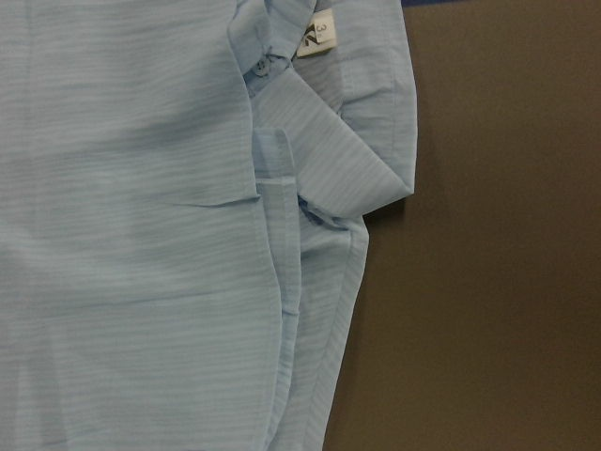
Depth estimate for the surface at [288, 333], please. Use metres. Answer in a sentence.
Along the camera's viewing axis, the surface at [288, 333] is 0.259m out.
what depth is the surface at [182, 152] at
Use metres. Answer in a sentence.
In this image, the depth of the surface at [182, 152] is roughly 0.272m.
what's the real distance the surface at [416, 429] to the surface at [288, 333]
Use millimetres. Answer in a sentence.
The actual distance between the surface at [416, 429] and the surface at [288, 333] is close to 91mm.
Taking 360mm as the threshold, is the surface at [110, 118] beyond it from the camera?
no
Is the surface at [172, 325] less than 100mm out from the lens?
no
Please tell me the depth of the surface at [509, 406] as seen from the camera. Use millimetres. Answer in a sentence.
The range from the camera to the surface at [509, 406] is 243mm.
